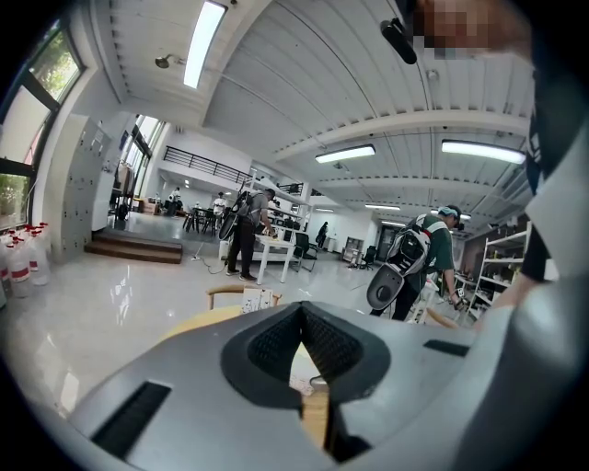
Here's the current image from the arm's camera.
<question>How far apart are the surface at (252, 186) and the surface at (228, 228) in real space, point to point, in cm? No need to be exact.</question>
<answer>117 centimeters</answer>
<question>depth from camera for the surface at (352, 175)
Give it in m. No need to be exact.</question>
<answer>3.60 meters</answer>
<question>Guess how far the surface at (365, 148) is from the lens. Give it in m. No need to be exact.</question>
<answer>1.83 meters</answer>
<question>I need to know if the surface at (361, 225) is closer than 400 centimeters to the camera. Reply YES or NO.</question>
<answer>NO</answer>
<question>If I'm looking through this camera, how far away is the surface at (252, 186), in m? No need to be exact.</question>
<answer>2.69 meters</answer>
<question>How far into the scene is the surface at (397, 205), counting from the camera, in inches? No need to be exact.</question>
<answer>169 inches</answer>
